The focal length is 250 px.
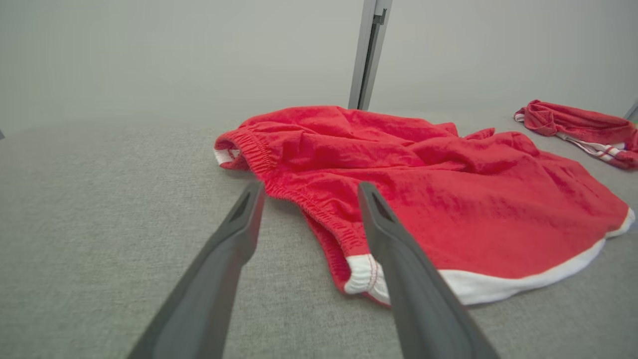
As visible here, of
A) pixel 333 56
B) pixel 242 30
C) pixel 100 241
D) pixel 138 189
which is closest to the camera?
pixel 100 241

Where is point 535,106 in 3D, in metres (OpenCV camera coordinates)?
(0.370, -0.114, 0.407)

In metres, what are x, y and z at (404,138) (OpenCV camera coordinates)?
(0.096, -0.039, 0.273)

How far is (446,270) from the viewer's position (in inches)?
6.18

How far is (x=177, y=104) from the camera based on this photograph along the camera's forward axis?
649 millimetres

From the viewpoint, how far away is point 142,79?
0.60 m

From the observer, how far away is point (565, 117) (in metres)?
0.37

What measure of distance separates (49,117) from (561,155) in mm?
1099

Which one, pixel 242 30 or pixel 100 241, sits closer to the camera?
pixel 100 241

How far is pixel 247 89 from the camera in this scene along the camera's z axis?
65.0 cm

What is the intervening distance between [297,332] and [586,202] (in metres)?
0.28

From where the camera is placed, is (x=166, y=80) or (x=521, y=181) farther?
(x=166, y=80)

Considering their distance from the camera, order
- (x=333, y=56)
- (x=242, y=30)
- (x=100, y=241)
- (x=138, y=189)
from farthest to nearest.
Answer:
1. (x=333, y=56)
2. (x=242, y=30)
3. (x=138, y=189)
4. (x=100, y=241)

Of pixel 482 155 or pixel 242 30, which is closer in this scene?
pixel 482 155

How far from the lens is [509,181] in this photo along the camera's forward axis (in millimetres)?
237

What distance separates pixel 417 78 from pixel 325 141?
0.61 metres

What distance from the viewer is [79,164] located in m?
0.25

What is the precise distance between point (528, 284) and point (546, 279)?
1.7cm

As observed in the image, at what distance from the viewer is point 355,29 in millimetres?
601

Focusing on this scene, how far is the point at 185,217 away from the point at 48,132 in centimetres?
30.1

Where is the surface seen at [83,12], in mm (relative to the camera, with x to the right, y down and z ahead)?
(-507, -349, 498)

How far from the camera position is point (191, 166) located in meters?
0.25

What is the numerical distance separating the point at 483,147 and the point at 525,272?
0.13 m
